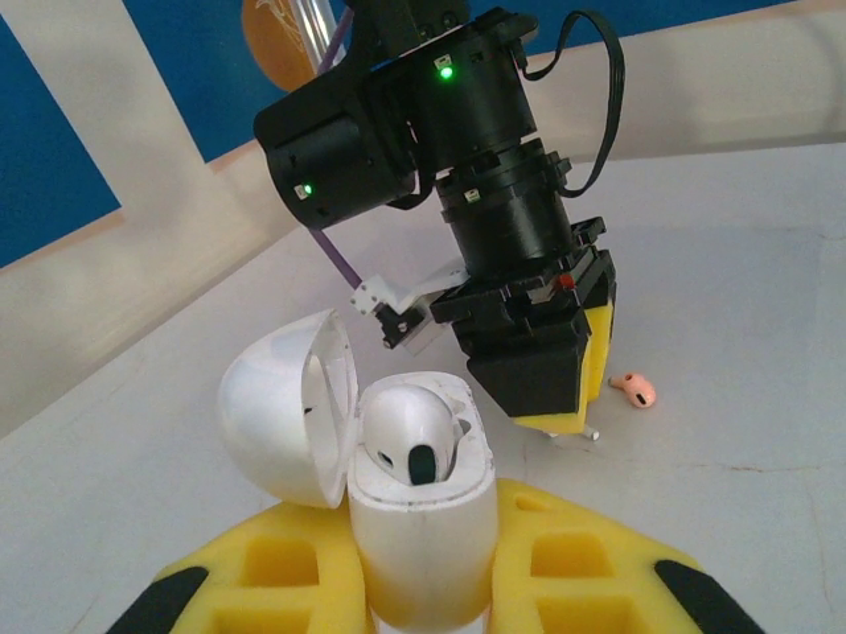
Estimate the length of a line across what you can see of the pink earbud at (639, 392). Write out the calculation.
Real size ≈ 2.3 cm
Edges: (621, 376), (653, 404)
Size in the image = sqrt((653 - 621)^2 + (404 - 376)^2) = 43 px
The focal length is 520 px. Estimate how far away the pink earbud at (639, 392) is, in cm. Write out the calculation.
Distance = focal length * real size / size in the image = 520 * 2.3 / 43 = 27.8 cm
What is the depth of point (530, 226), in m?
0.242
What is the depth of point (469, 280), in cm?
26.7
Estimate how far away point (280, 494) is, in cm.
7.0
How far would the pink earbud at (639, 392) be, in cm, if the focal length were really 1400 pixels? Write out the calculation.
Distance = focal length * real size / size in the image = 1400 * 2.3 / 43 = 74.9 cm
